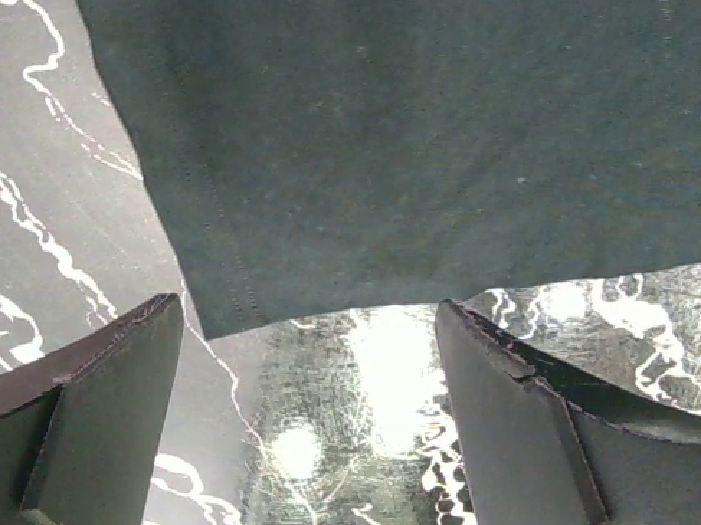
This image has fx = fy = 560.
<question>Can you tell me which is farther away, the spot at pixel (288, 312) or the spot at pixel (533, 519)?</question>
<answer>spot at pixel (288, 312)</answer>
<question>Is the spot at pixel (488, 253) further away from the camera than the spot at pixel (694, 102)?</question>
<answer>Yes</answer>
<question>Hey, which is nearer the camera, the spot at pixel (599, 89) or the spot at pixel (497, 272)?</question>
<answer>spot at pixel (599, 89)</answer>
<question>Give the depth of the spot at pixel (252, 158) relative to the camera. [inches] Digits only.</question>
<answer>7.0</answer>
